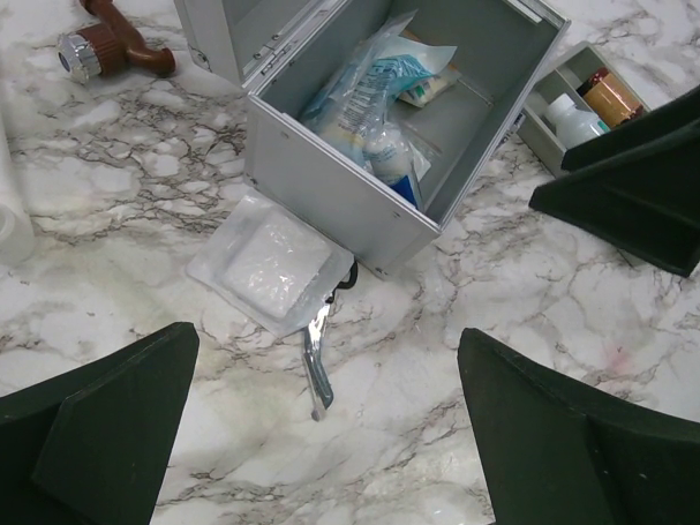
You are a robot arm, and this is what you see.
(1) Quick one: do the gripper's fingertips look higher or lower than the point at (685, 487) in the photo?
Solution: Higher.
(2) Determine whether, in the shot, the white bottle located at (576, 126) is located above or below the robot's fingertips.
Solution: Above.
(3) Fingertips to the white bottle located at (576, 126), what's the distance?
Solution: 44.2 cm.
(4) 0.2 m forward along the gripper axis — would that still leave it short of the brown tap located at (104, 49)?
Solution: Yes.
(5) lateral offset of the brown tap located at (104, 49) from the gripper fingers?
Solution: 19.3 cm left.
